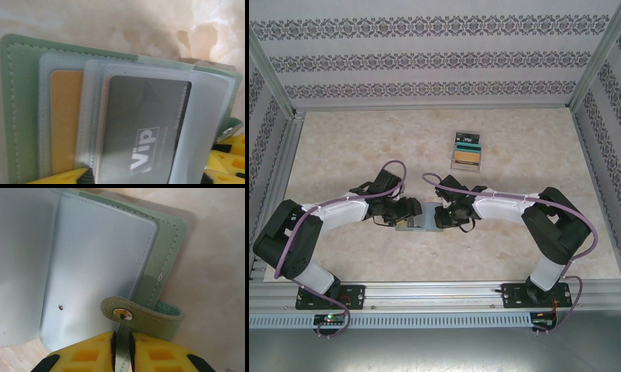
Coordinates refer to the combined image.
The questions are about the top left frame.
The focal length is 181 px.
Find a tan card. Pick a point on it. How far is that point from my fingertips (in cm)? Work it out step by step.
Where the fingertips would meet: at (144, 177), depth ≈ 9.4 cm
Tan card: at (65, 123), depth ≈ 8.0 cm
Ahead = object depth − fingertip depth = 8.0 − 9.4 = -1.4 cm
Right of the fingertips ≈ -3.5 cm
Down from the fingertips ≈ -2.9 cm
Distance = √(ahead² + right² + down²) = √((-1.4)² + (-3.5)² + (-2.9)²) = 4.8 cm
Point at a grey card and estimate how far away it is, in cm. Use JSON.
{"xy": [141, 147], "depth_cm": 10.8}
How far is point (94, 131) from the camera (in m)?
0.087
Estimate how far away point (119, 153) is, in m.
0.099
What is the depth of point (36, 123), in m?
0.077
